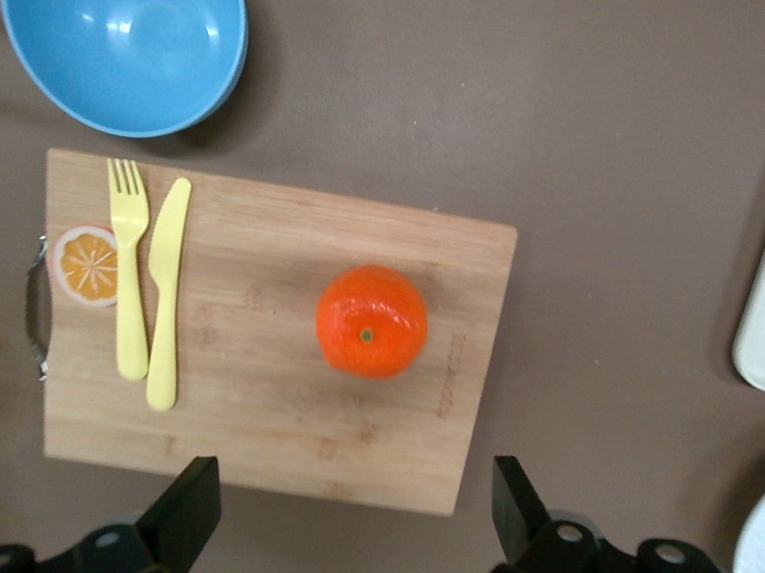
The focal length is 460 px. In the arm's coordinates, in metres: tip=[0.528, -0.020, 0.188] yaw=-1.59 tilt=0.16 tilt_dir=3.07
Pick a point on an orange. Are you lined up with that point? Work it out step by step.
Orange: at (371, 310)
Going straight down, the gripper lands at: (370, 343)
Error right in the picture ~ 0.001 m
Error up in the picture ~ 0.019 m
Picture right, in the arm's axes = (cos(yaw), sin(yaw)) = (cos(-1.59), sin(-1.59)) = (-0.019, -1.000)
Picture up, in the arm's axes = (-sin(yaw), cos(yaw)) = (1.000, -0.019)
Move = error right * picture right + error up * picture up = 0.001 * (-0.019, -1.000) + 0.019 * (1.000, -0.019) = (0.019, -0.001) m
New position = tip + move = (0.528, -0.020) + (0.019, -0.001) = (0.547, -0.021) m
Length of the move = sqrt(0.019**2 + (-0.001)**2) = 0.019 m
Lined up (within 0.02 m)? 0.019 < 0.02, so yes
